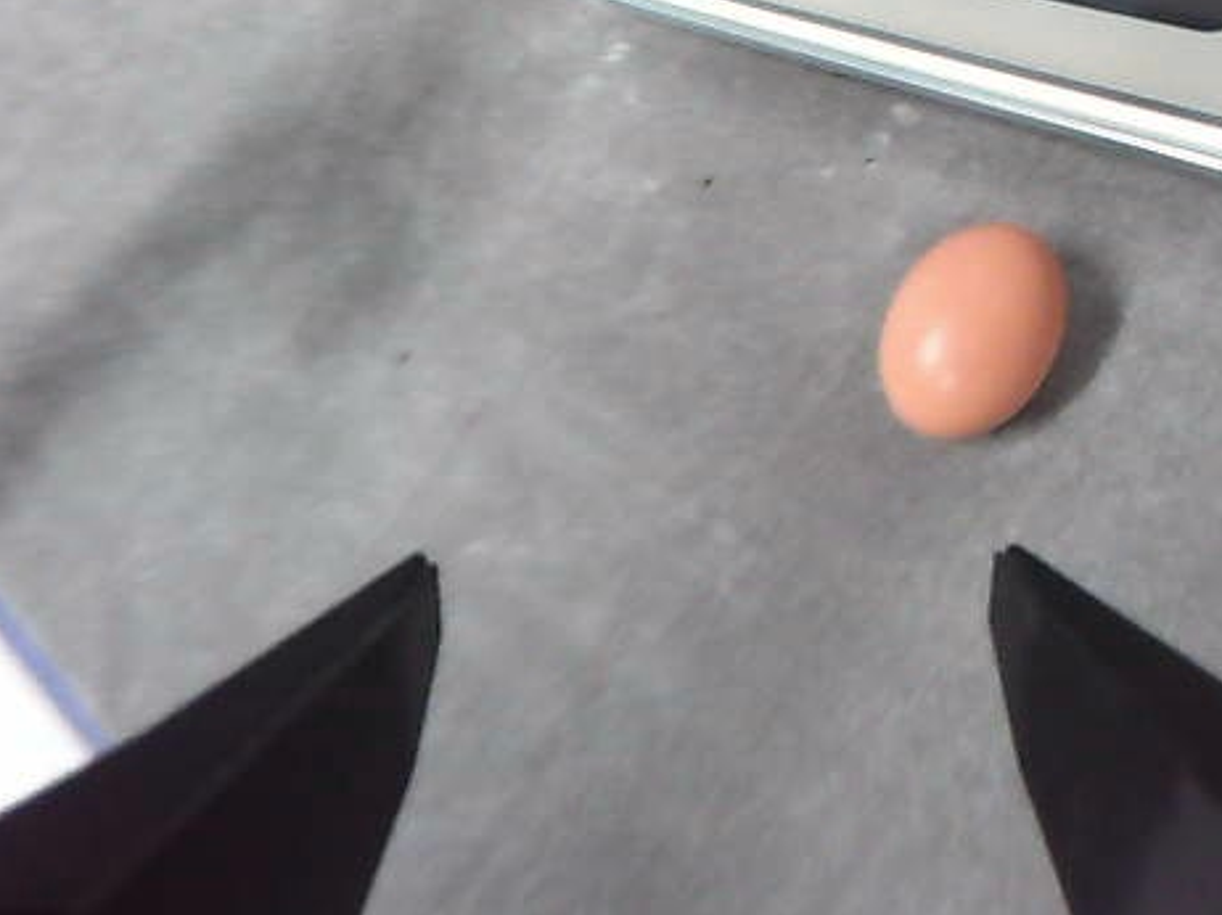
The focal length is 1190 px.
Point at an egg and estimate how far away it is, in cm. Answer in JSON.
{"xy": [972, 331], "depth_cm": 29.2}
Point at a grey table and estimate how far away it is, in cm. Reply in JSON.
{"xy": [374, 199], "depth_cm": 46.2}
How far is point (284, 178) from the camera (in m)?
0.491
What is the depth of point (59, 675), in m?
0.408
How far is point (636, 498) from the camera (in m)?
0.351
